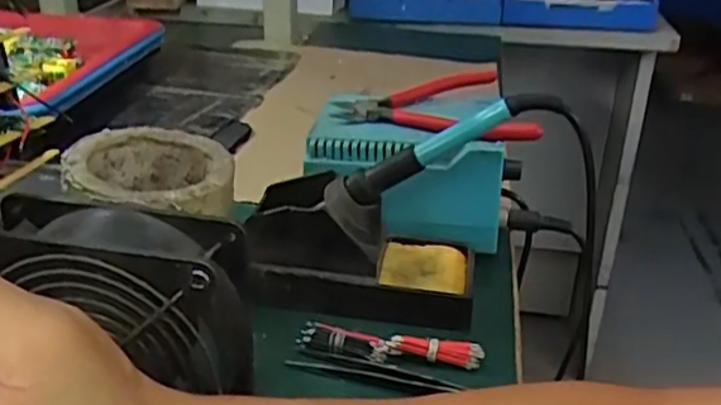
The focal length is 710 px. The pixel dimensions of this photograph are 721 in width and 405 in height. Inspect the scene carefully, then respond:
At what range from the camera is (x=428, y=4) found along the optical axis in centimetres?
120.4

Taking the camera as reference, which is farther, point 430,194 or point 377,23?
point 377,23

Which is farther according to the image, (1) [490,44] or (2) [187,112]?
(1) [490,44]

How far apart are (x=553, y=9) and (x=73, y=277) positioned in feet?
3.93

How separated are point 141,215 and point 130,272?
0.04m

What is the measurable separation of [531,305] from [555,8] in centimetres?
82.0

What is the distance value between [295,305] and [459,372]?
0.11 metres

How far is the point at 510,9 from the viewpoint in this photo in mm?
1248

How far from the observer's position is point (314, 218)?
439 mm

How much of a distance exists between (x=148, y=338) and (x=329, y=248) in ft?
0.54

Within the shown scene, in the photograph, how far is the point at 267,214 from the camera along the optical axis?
0.44m

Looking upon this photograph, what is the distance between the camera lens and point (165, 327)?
294 mm

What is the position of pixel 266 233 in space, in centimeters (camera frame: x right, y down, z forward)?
(-5.9, 1.9, 44.7)

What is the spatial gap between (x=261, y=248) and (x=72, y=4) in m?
0.77

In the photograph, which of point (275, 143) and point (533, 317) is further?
point (533, 317)

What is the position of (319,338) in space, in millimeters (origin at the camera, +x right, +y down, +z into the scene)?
(-24, 80, 418)

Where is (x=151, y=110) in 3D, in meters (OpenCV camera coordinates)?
(-0.218, -0.095, 0.743)

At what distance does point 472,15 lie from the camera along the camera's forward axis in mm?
1221

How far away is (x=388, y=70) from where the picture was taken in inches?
41.36

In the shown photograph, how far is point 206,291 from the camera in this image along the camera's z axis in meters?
0.28

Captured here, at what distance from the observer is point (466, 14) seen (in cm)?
121.5

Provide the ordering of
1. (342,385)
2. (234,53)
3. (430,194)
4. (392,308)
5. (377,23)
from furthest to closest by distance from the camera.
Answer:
1. (377,23)
2. (234,53)
3. (430,194)
4. (392,308)
5. (342,385)

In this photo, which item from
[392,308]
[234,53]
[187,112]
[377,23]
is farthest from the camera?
[377,23]
